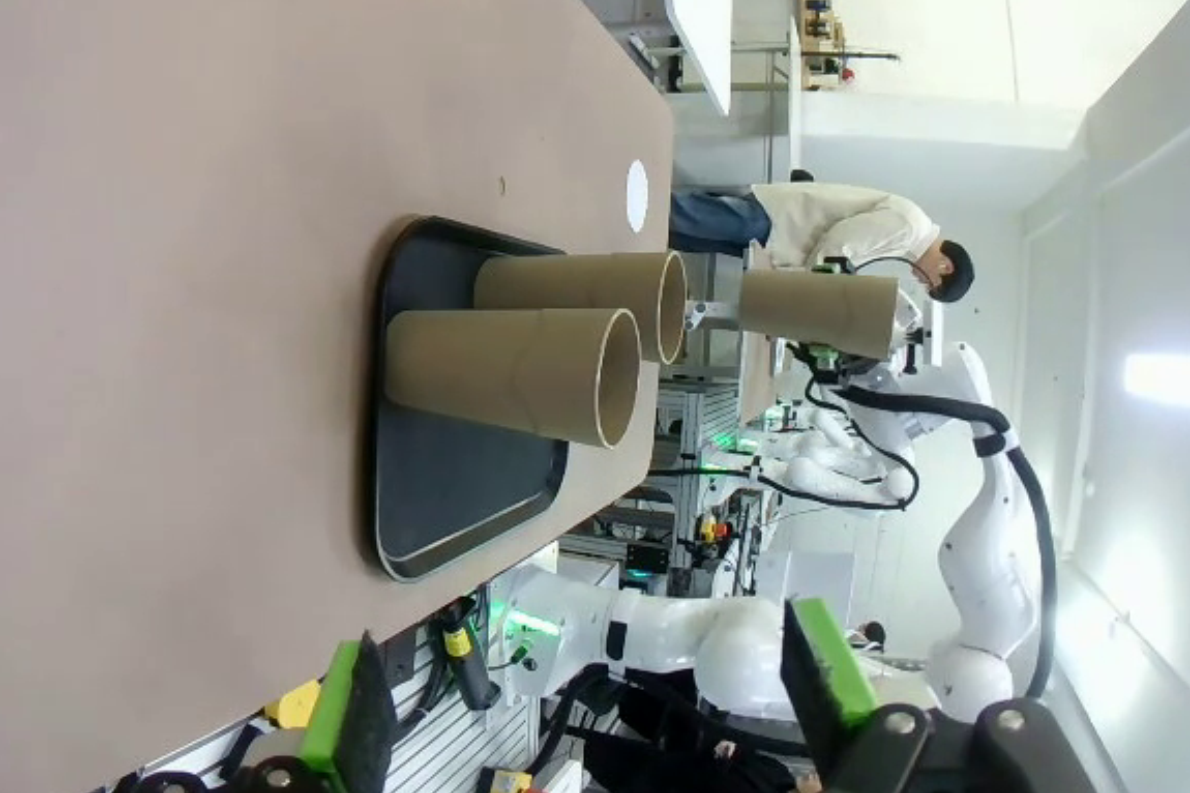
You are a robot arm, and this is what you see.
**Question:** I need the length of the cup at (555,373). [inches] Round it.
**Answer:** 7 inches

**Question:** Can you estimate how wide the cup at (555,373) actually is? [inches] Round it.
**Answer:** 3 inches

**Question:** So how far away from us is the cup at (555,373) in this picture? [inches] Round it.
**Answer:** 17 inches

